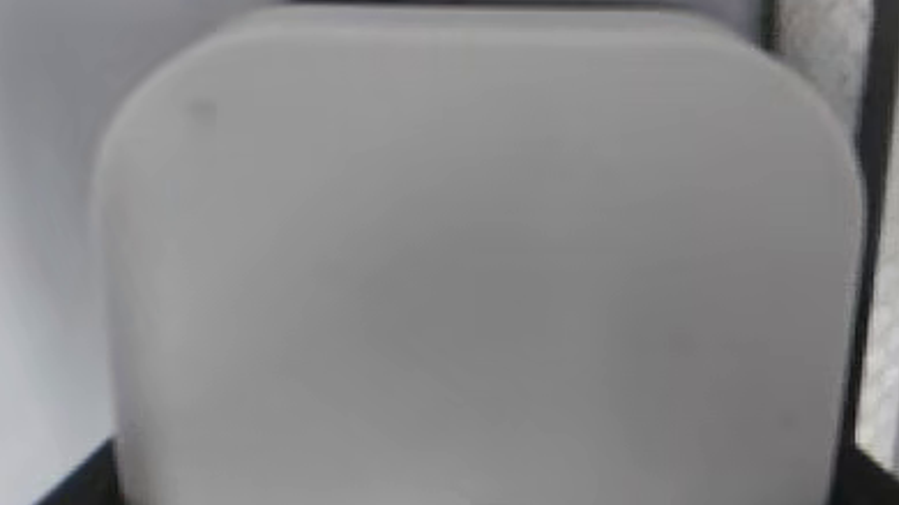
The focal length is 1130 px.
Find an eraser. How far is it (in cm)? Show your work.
Position in the image: (480, 427)
Edge pixels: (118, 424), (840, 424)
Span in pixels = 840 − 118 = 722 px
Actual span ≈ 6.0 cm
Depth = focal length × actual span ÷ span in pixels = 1130 × 6.0 ÷ 722 = 9.4 cm
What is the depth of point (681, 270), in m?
0.089
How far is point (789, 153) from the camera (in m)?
0.087
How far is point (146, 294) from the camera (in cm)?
9.0
